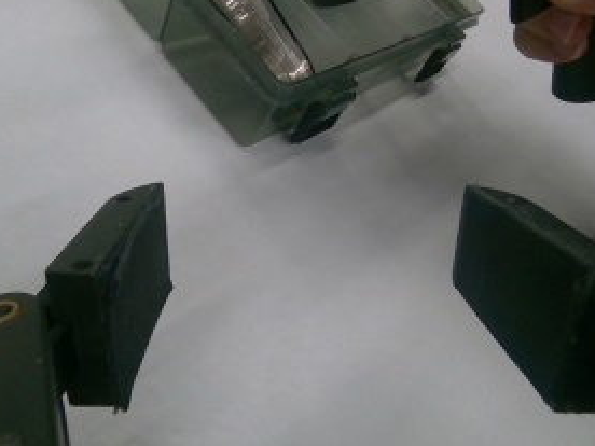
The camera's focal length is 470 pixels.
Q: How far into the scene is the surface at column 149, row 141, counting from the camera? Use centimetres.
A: approximately 18.2cm
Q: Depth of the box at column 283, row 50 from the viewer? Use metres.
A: approximately 0.184m
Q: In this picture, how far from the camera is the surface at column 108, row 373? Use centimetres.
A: approximately 6.7cm
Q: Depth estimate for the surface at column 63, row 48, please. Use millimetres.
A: approximately 184mm
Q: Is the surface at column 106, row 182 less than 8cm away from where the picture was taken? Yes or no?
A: no
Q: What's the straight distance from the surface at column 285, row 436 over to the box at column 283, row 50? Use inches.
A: approximately 5.5in
